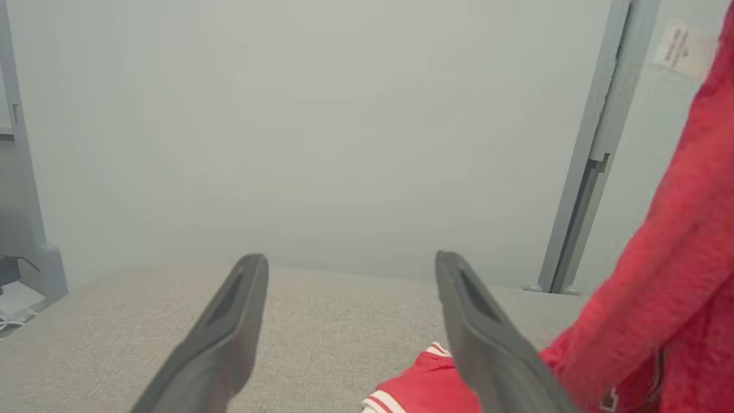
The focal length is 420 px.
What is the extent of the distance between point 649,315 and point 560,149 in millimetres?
588

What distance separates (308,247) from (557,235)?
460 mm

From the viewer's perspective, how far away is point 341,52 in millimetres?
684

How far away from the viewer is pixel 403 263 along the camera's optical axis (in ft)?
2.603

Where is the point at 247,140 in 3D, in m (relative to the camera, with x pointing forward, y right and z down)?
(0.725, -0.204, -0.112)

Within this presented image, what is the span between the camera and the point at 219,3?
66.2cm

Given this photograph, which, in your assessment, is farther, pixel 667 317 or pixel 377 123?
pixel 377 123

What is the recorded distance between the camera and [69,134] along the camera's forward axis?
72.3cm

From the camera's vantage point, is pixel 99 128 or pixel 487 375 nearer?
pixel 487 375

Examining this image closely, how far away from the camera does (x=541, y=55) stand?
2.248 feet

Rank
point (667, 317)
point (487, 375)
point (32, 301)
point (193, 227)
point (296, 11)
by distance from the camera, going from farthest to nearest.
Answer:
point (32, 301)
point (193, 227)
point (296, 11)
point (667, 317)
point (487, 375)

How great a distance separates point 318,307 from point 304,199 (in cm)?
36.0

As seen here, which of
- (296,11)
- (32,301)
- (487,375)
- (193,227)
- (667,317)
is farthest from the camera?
(32,301)

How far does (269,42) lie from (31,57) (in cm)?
39.8

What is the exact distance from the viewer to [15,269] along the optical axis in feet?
3.521

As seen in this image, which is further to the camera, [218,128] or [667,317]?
[218,128]

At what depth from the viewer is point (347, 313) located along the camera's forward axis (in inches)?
16.36

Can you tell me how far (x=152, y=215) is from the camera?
768 mm

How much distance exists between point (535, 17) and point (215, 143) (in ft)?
1.814

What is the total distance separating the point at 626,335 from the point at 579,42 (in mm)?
610

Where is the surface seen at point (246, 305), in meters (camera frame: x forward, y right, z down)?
(0.084, -0.024, 0.020)

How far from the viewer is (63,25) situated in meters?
0.668

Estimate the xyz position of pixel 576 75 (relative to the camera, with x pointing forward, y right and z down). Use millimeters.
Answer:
(694, 335, -209)
